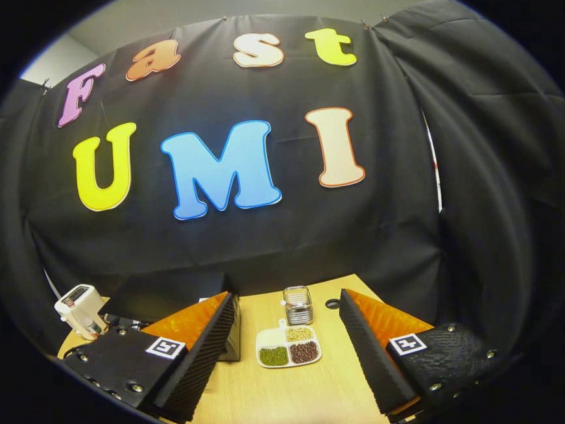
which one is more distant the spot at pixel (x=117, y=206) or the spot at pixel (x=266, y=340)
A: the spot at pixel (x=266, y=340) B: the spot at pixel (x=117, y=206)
B
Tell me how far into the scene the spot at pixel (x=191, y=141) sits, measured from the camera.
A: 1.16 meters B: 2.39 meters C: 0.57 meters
C
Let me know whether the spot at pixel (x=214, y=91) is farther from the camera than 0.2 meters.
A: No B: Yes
B
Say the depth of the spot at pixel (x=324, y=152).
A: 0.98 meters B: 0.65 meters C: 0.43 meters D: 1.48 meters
B
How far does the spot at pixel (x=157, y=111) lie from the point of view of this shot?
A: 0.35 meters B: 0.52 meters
B
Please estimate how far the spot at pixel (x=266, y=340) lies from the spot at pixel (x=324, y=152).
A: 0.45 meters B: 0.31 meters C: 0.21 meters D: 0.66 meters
D
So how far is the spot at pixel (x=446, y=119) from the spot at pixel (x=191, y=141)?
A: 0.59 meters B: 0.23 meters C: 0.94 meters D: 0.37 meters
C
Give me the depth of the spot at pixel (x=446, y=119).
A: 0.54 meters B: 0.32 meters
A
